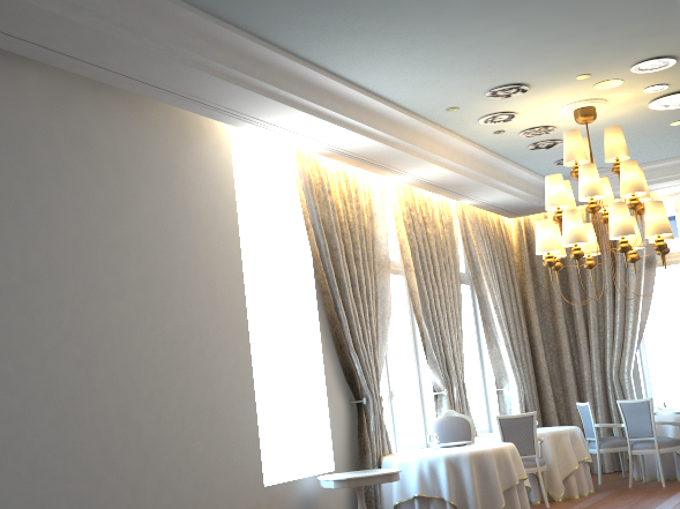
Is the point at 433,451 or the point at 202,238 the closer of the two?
the point at 202,238

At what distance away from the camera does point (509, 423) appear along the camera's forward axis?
1206 centimetres

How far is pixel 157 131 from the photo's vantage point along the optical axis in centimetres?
872

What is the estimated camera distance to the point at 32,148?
7321 mm

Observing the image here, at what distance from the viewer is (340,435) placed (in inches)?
422

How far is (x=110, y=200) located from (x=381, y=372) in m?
4.55

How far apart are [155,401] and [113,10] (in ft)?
10.1

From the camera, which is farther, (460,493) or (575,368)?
(575,368)

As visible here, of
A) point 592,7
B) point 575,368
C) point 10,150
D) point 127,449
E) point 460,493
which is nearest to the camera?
point 10,150

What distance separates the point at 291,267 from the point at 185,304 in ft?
7.90

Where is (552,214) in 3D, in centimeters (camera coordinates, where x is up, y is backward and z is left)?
(64, -1640, -337)

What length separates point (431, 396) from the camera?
43.0 ft

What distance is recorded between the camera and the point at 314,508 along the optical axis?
10.0 metres

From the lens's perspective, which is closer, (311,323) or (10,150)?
(10,150)

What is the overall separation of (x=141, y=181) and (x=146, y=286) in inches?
34.7

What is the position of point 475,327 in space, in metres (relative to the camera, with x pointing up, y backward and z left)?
(-1.08, -15.33, -2.01)

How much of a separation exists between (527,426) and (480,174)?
3.23 m

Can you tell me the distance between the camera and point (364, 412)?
36.1 ft

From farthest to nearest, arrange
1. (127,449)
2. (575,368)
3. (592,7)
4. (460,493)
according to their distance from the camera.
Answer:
1. (575,368)
2. (460,493)
3. (592,7)
4. (127,449)

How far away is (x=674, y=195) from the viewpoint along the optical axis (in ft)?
51.8

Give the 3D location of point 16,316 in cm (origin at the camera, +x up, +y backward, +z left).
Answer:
(-43, -691, 221)

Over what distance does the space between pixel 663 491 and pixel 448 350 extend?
305 cm

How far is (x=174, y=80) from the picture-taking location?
795 cm
